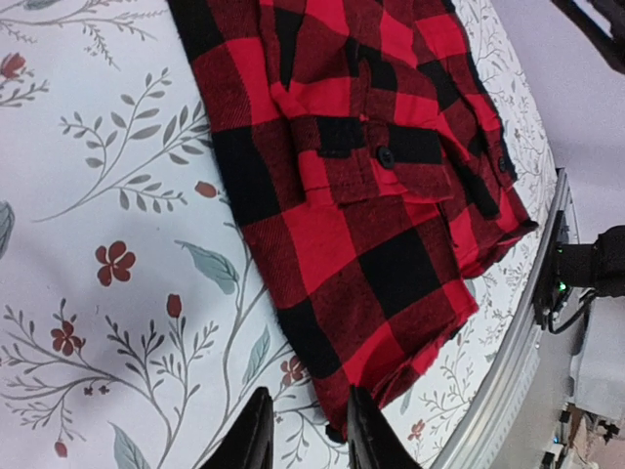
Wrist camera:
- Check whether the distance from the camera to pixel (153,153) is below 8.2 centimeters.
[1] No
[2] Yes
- 1
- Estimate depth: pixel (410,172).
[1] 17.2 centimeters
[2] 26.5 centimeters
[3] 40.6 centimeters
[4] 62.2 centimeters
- 1
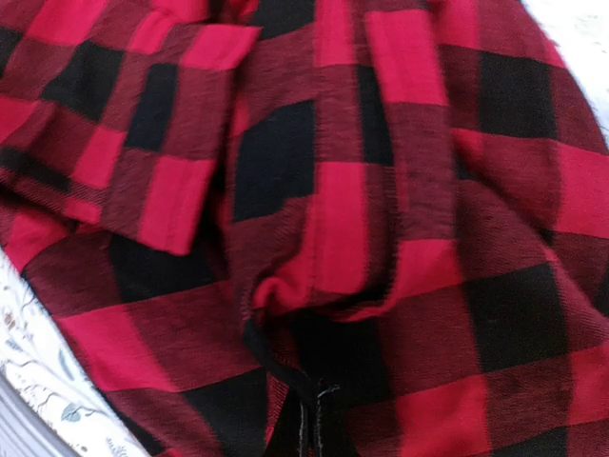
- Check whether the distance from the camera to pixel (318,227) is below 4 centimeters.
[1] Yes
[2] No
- 2
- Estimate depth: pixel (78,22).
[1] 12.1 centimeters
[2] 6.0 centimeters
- 1
